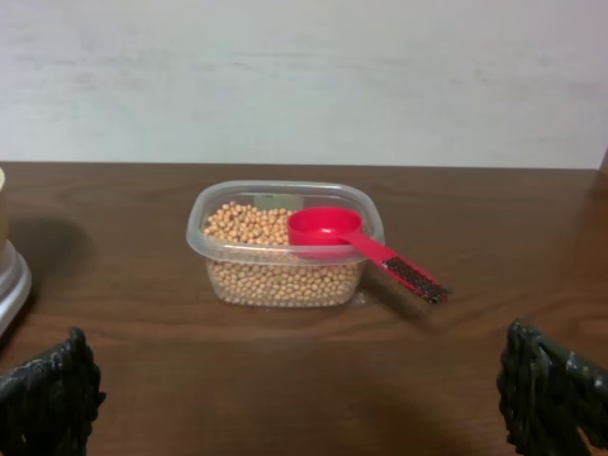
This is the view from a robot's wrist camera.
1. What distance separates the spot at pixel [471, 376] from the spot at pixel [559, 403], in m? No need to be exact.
0.25
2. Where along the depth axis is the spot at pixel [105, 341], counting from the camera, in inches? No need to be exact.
12
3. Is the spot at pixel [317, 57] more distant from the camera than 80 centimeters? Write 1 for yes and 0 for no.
0
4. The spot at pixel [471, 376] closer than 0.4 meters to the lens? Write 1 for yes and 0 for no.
1
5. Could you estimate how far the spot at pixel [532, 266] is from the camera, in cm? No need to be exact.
42
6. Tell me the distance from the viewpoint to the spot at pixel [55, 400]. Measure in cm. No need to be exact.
8
